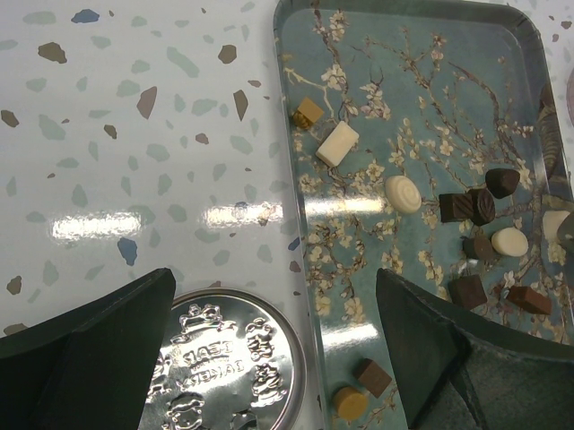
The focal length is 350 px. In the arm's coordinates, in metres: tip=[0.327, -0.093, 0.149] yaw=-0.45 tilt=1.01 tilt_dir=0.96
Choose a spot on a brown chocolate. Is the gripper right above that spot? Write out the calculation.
Brown chocolate: pixel (375, 380)
Going straight down, the gripper lands at: (236, 273)
Gap right in the image ≈ 0.109 m
Gap up in the image ≈ -0.084 m
Image right, in the arm's axes = (cos(yaw), sin(yaw)) = (cos(-0.45), sin(-0.45)) = (0.900, -0.435)
Image up, in the arm's axes = (-sin(yaw), cos(yaw)) = (0.435, 0.900)
Move = gap right × image right + gap up × image up = 0.109 × (0.900, -0.435) + (-0.084) × (0.435, 0.900) = (0.062, -0.123) m
Goal = tip + move = (0.327, -0.093) + (0.062, -0.123) = (0.389, -0.216) m
Distance to move = √(0.062² + (-0.123)²) = 0.138 m
Lined up (within 0.02 m)? 0.138 ≥ 0.02, so no
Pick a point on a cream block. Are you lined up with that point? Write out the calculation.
Cream block: pixel (339, 142)
Going straight down, the gripper lands at: (236, 273)
Gap right in the image ≈ 0.080 m
Gap up in the image ≈ 0.108 m
Image right, in the arm's axes = (cos(yaw), sin(yaw)) = (cos(-0.45), sin(-0.45)) = (0.900, -0.435)
Image up, in the arm's axes = (-sin(yaw), cos(yaw)) = (0.435, 0.900)
Move = gap right × image right + gap up × image up = 0.080 × (0.900, -0.435) + 0.108 × (0.435, 0.900) = (0.119, 0.062) m
Goal = tip + move = (0.327, -0.093) + (0.119, 0.062) = (0.446, -0.031) m
Distance to move = √(0.119² + 0.062²) = 0.134 m
Lined up (within 0.02 m)? 0.134 ≥ 0.02, so no
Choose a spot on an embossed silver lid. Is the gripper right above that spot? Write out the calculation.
Embossed silver lid: pixel (230, 371)
Going straight down, the gripper lands at: (236, 273)
Gap right in the image ≈ -0.003 m
Gap up in the image ≈ -0.074 m
Image right, in the arm's axes = (cos(yaw), sin(yaw)) = (cos(-0.45), sin(-0.45)) = (0.900, -0.435)
Image up, in the arm's axes = (-sin(yaw), cos(yaw)) = (0.435, 0.900)
Move = gap right × image right + gap up × image up = -0.003 × (0.900, -0.435) + (-0.074) × (0.435, 0.900) = (-0.035, -0.065) m
Goal = tip + move = (0.327, -0.093) + (-0.035, -0.065) = (0.292, -0.158) m
Distance to move = √((-0.035)² + (-0.065)²) = 0.074 m
Lined up (within 0.02 m)? 0.074 ≥ 0.02, so no
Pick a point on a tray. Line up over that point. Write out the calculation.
Tray: pixel (439, 82)
Going straight down, the gripper lands at: (236, 273)
Gap right in the image ≈ 0.197 m
Gap up in the image ≈ 0.190 m
Image right, in the arm's axes = (cos(yaw), sin(yaw)) = (cos(-0.45), sin(-0.45)) = (0.900, -0.435)
Image up, in the arm's axes = (-sin(yaw), cos(yaw)) = (0.435, 0.900)
Move = gap right × image right + gap up × image up = 0.197 × (0.900, -0.435) + 0.190 × (0.435, 0.900) = (0.260, 0.085) m
Goal = tip + move = (0.327, -0.093) + (0.260, 0.085) = (0.587, -0.008) m
Distance to move = √(0.260² + 0.085²) = 0.274 m
Lined up already (within 0.02 m)? 0.274 ≥ 0.02, so no
